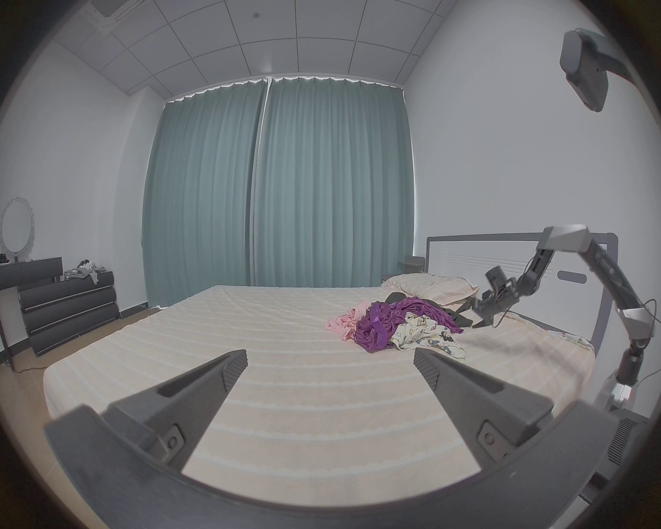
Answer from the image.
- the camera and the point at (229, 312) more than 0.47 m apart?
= yes
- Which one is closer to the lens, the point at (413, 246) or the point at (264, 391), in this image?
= point at (264, 391)
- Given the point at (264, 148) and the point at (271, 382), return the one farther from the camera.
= point at (264, 148)
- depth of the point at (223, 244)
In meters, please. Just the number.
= 1.7
